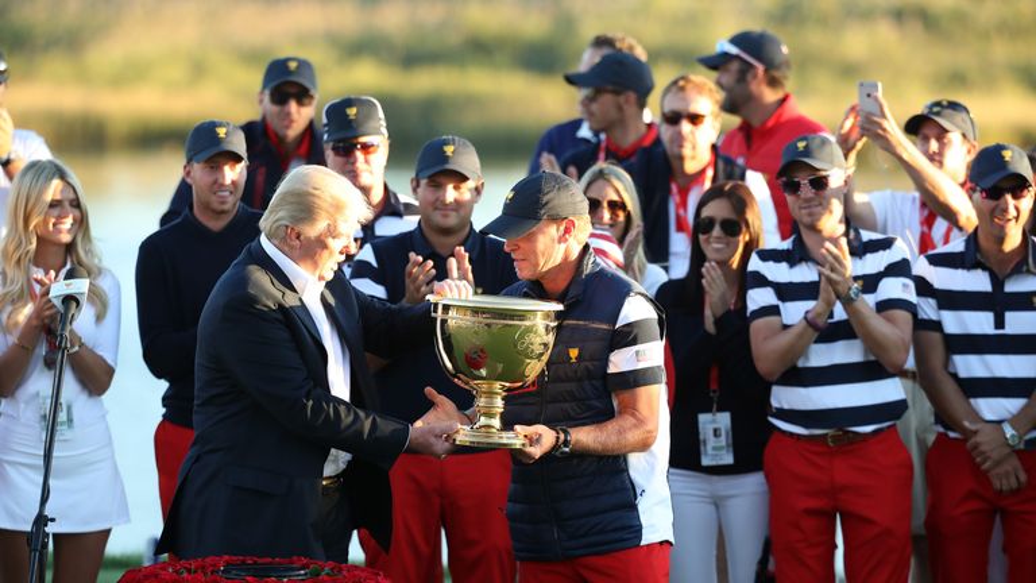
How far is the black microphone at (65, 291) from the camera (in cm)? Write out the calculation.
Opposite edges: (82, 276), (58, 312)
Physical size parallel to the image plane ≈ 12.3 cm
Size in the image = √((82 - 58)² + (312 - 276)²) = 43 px
Focal length ≈ 3630 px
Distance from the camera = focal length · physical size / size in the image = 3630 · 12.3 / 43 = 1038.3 cm
